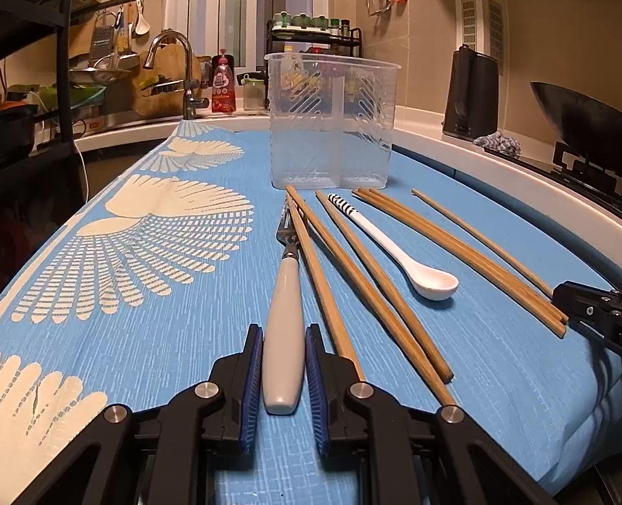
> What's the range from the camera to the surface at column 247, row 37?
around 1.116 m
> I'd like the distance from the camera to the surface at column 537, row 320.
around 0.145 m
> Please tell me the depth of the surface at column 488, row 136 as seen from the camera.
around 0.611 m
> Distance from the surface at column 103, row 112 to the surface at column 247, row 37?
around 0.740 m
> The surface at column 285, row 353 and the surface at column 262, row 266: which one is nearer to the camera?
the surface at column 285, row 353
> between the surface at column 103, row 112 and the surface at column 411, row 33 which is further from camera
the surface at column 103, row 112
